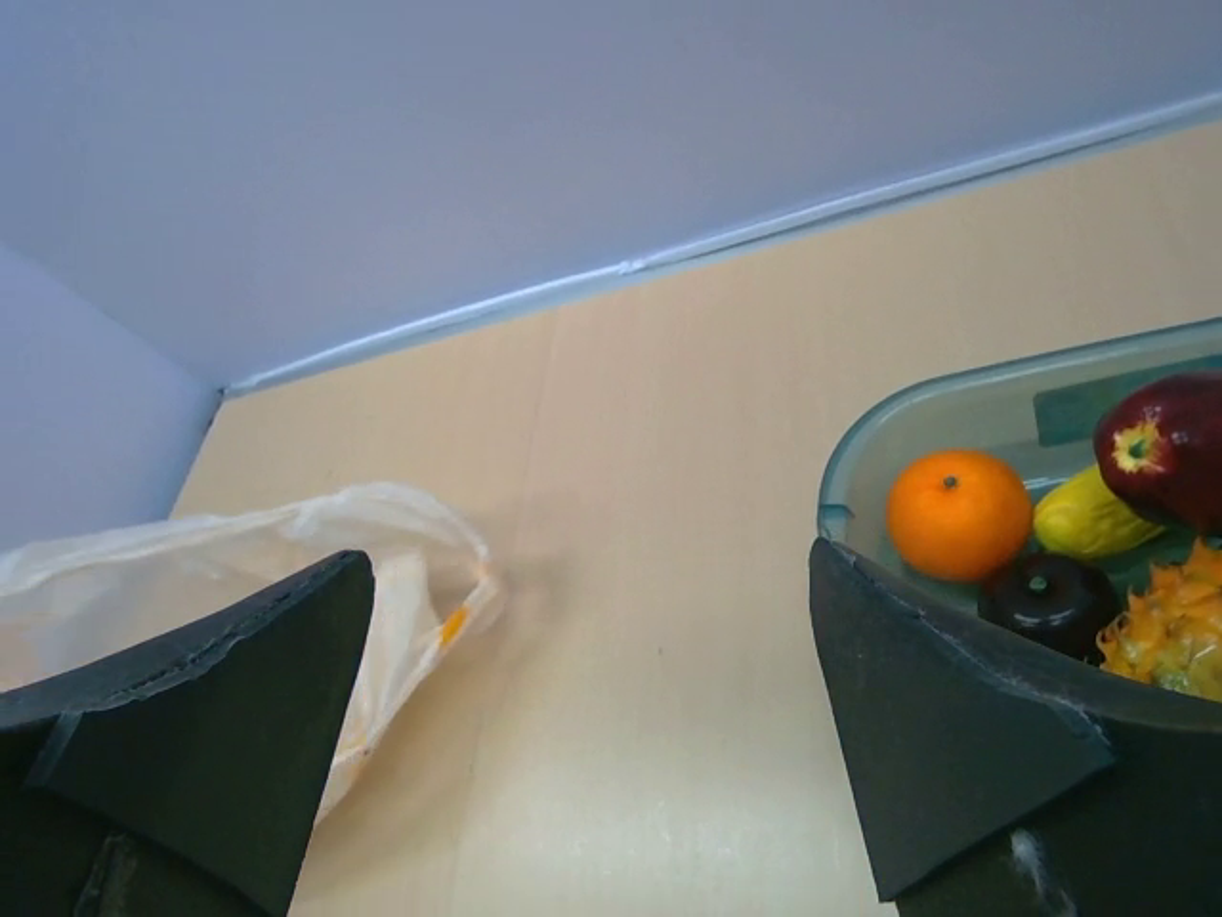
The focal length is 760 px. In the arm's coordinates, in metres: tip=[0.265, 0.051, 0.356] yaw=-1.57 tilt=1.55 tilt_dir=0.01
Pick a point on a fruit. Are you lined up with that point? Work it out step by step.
Fruit: pixel (955, 512)
Where the gripper would land if lowered vertically: (879, 864)
Gap right in the image ≈ 0.083 m
Gap up in the image ≈ 0.144 m
Image right, in the arm's axes = (cos(yaw), sin(yaw)) = (cos(-1.57), sin(-1.57)) = (0.001, -1.000)
Image up, in the arm's axes = (-sin(yaw), cos(yaw)) = (1.000, 0.001)
Move = gap right × image right + gap up × image up = 0.083 × (0.001, -1.000) + 0.144 × (1.000, 0.001) = (0.144, -0.083) m
New position = tip + move = (0.265, 0.051) + (0.144, -0.083) = (0.409, -0.032) m
Length of the move = √(0.144² + (-0.083)²) = 0.166 m
Lined up (within 0.02 m)? 0.166 ≥ 0.02, so no
